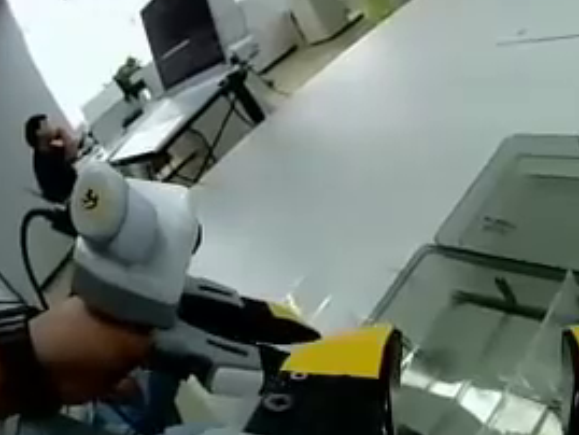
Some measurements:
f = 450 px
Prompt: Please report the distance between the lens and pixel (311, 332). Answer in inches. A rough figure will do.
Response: It's roughly 14 inches from the lens.

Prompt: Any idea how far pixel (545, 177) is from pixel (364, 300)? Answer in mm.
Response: The distance is about 170 millimetres.

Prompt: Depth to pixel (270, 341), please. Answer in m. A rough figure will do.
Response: The camera is 0.34 metres from pixel (270, 341).

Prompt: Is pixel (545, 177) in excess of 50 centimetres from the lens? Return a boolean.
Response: False

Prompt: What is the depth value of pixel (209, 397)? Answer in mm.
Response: It's roughly 387 millimetres from the lens.

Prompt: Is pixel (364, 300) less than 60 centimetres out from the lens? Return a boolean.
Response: True

